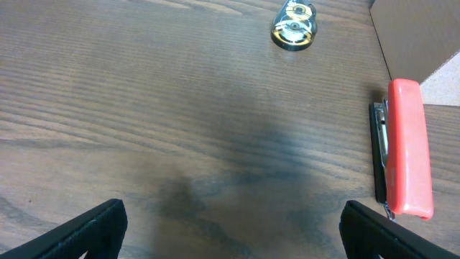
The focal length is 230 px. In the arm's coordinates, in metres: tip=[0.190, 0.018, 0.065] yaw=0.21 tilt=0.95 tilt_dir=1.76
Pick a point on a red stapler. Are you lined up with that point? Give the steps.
Red stapler: at (398, 124)
Spot straight below the gripper: (227, 230)
Offset right in the image ≈ 0.120 m
Offset up in the image ≈ 0.066 m
Image right, in the arm's axes = (cos(yaw), sin(yaw)) = (cos(0.21), sin(0.21)) = (0.978, 0.208)
Image up, in the arm's axes = (-sin(yaw), cos(yaw)) = (-0.208, 0.978)
Move = offset right · image right + offset up · image up = 0.120 · (0.978, 0.208) + 0.066 · (-0.208, 0.978) = (0.104, 0.090) m
New position = tip + move = (0.190, 0.018) + (0.104, 0.090) = (0.294, 0.108) m
Length of the move = √(0.104² + 0.090²) = 0.138 m
Lined up (within 0.02 m)? 0.138 ≥ 0.02, so no
